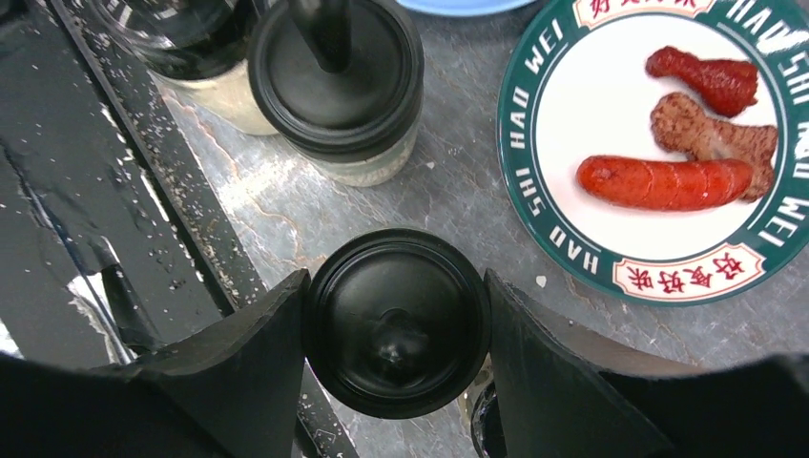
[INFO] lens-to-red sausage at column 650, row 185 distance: 0.221 metres
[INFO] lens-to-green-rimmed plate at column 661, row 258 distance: 0.243 metres
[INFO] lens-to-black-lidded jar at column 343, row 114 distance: 0.140 metres
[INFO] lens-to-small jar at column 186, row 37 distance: 0.141 metres
